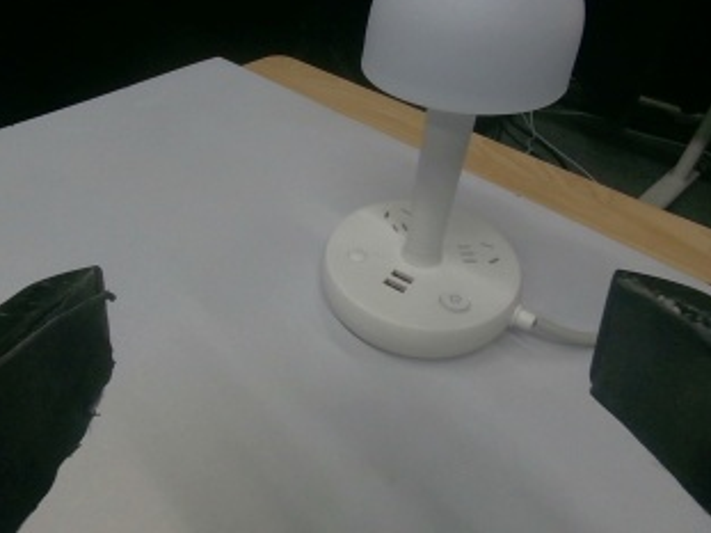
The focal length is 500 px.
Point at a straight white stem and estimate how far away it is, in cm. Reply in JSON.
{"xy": [449, 126], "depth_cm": 23.1}
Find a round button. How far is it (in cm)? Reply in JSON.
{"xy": [456, 303], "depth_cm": 26.8}
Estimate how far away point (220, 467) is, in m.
0.234
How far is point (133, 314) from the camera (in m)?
0.304
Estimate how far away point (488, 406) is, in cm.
25.7
